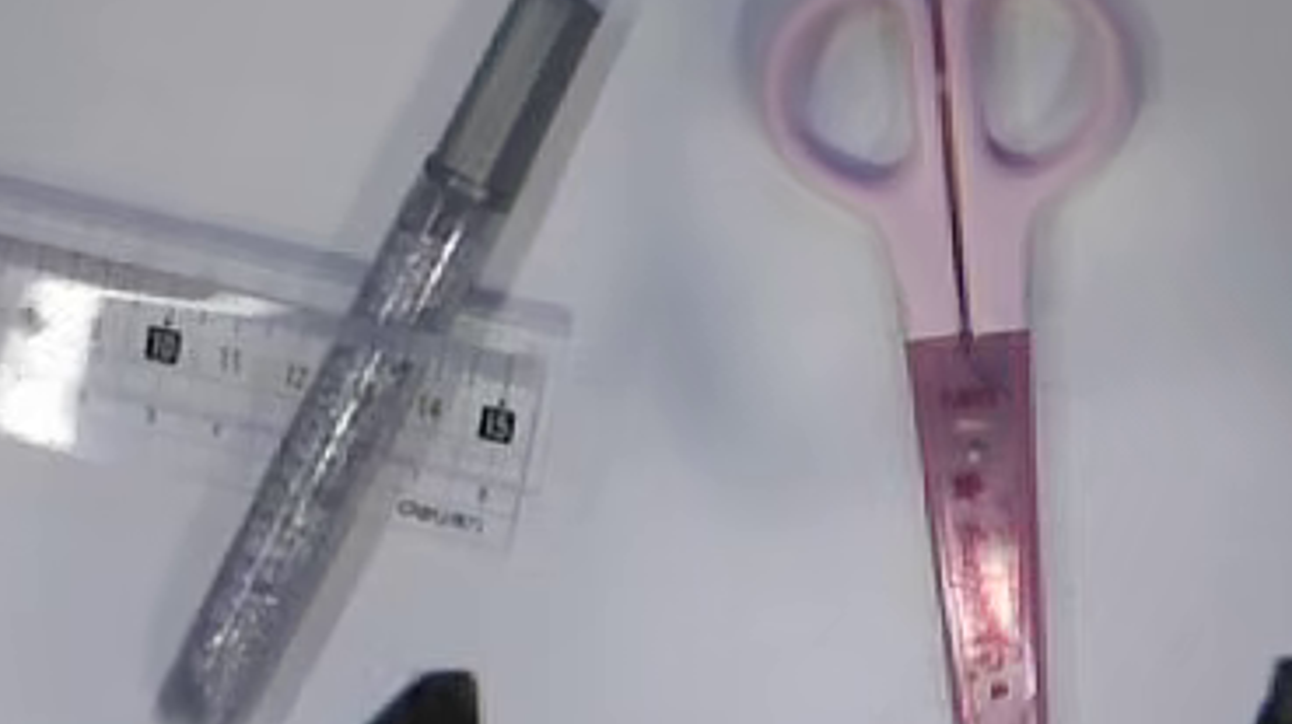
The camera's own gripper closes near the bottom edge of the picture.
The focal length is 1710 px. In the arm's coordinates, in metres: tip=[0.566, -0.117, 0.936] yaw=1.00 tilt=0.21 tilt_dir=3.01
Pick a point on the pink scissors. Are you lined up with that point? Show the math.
Pink scissors: at (957, 299)
Spot straight below the gripper: (926, 311)
Error right in the picture ≈ 0.004 m
Error up in the picture ≈ 0.001 m
Picture right, in the arm's axes = (cos(yaw), sin(yaw)) = (cos(1.00), sin(1.00)) = (0.540, 0.841)
Picture up, in the arm's axes = (-sin(yaw), cos(yaw)) = (-0.841, 0.540)
Move = error right × picture right + error up × picture up = 0.004 × (0.540, 0.841) + 0.001 × (-0.841, 0.540) = (0.001, 0.004) m
Target = tip + move = (0.566, -0.117) + (0.001, 0.004) = (0.567, -0.113) m
Length of the move = √(0.001² + 0.004²) = 0.004 m
Lined up (within 0.02 m)? 0.004 < 0.02, so yes
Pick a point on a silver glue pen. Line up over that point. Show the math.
Silver glue pen: at (372, 368)
Spot straight below the gripper: (926, 311)
Error right in the picture ≈ -0.081 m
Error up in the picture ≈ -0.008 m
Picture right, in the arm's axes = (cos(yaw), sin(yaw)) = (cos(1.00), sin(1.00)) = (0.540, 0.841)
Picture up, in the arm's axes = (-sin(yaw), cos(yaw)) = (-0.841, 0.540)
Move = error right × picture right + error up × picture up = -0.081 × (0.540, 0.841) + (-0.008) × (-0.841, 0.540) = (-0.037, -0.072) m
Target = tip + move = (0.566, -0.117) + (-0.037, -0.072) = (0.529, -0.189) m
Length of the move = √((-0.037)² + (-0.072)²) = 0.081 m
Lined up before the move (within 0.02 m)? 0.081 ≥ 0.02, so no
